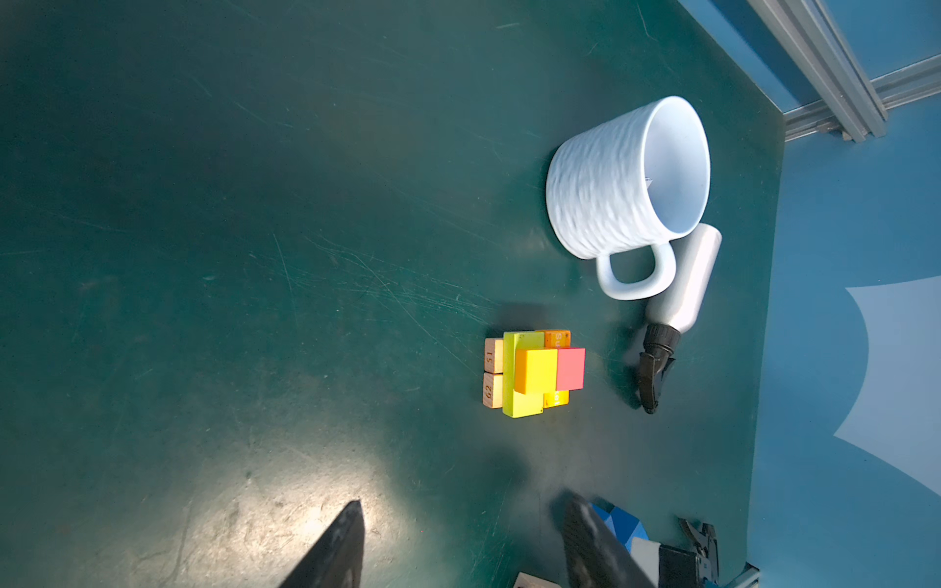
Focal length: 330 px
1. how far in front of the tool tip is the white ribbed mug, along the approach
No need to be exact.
178 millimeters
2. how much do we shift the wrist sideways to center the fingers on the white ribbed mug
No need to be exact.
right 114 millimeters
